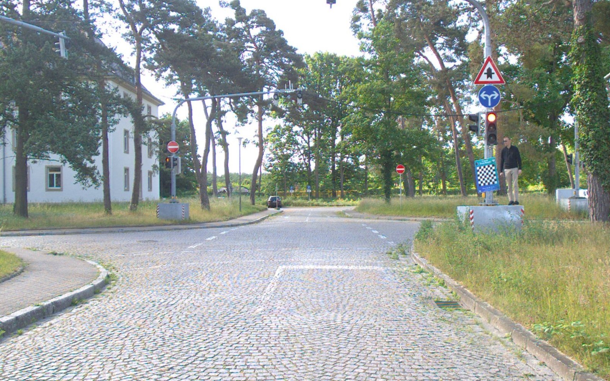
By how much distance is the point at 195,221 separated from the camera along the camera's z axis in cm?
3415

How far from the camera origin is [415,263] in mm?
14028

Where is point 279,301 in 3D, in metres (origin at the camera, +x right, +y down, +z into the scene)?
(-0.36, 1.52, 8.89)

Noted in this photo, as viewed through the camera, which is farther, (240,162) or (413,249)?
(240,162)

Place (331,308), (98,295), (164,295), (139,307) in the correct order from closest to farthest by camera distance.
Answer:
(331,308), (139,307), (164,295), (98,295)

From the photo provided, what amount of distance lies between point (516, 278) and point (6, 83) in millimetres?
28200

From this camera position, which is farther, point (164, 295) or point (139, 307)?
point (164, 295)

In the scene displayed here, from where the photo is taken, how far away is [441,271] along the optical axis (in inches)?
463

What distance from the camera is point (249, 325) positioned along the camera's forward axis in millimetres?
7206

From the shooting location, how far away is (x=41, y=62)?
29322mm

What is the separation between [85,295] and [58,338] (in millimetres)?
3163

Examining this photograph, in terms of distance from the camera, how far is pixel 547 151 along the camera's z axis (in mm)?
44993

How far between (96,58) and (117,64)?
69.4 inches

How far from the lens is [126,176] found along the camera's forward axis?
61.5m

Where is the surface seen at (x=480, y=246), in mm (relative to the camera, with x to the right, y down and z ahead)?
(3342, 1014, 11645)

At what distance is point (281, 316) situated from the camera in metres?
7.64

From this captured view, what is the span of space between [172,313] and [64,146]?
22090 millimetres

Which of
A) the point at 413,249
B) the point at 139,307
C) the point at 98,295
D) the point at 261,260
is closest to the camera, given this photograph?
the point at 139,307

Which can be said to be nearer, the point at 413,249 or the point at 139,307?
the point at 139,307

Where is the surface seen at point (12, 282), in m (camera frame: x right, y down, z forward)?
(-5.26, 1.57, 11.31)

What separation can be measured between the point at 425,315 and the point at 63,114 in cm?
3007

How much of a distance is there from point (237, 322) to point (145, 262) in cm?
882

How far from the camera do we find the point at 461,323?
25.7 ft
